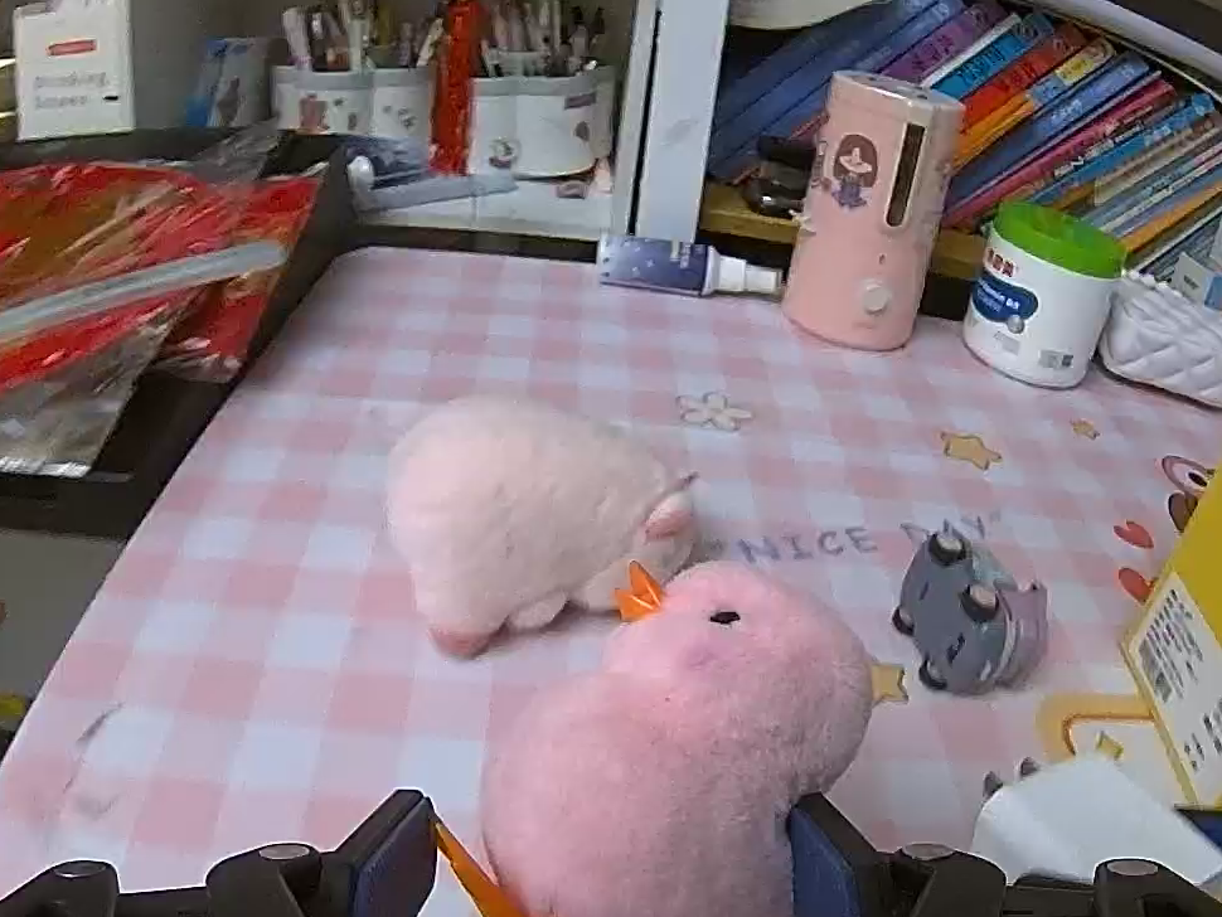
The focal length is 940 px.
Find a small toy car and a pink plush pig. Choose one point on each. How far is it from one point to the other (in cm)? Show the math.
Small toy car: at (976, 630), depth ≈ 32.0 cm
Pink plush pig: at (522, 512), depth ≈ 30.2 cm
Gap across the image ≈ 16.4 cm
Depth gap = 32.0 − 30.2 = 1.8 cm
Total distance = √(gap across the image² + depth gap²) = √(16.4² + 1.8²) = 16.5 cm
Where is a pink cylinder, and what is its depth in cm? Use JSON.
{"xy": [886, 136], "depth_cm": 47.9}
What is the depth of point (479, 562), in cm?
30.3
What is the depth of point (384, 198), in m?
0.67
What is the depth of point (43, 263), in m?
0.43
